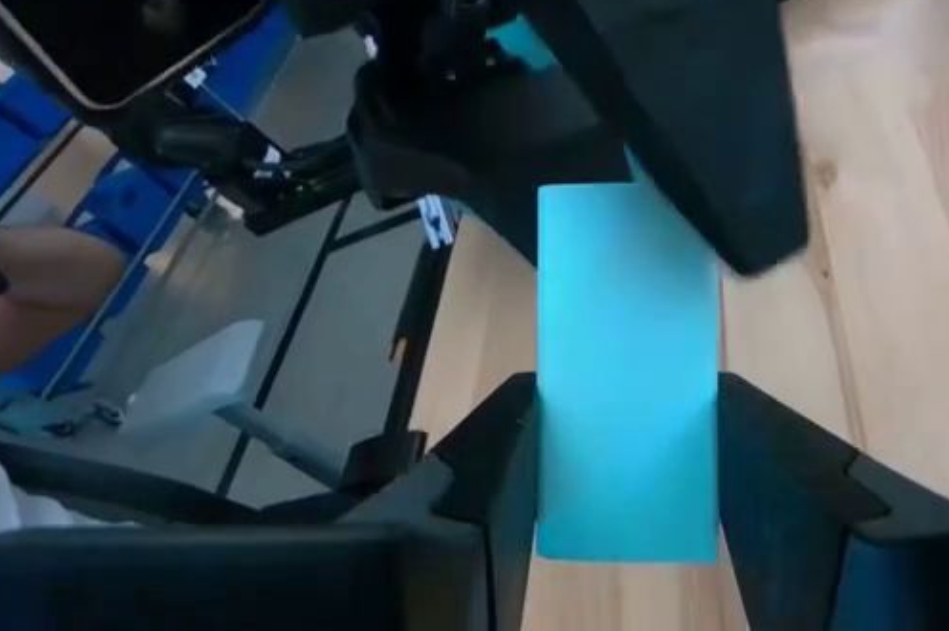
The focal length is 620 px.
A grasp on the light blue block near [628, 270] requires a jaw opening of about 2.8 cm.
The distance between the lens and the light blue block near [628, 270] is 10.0 cm.
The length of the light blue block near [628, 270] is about 6.0 cm.
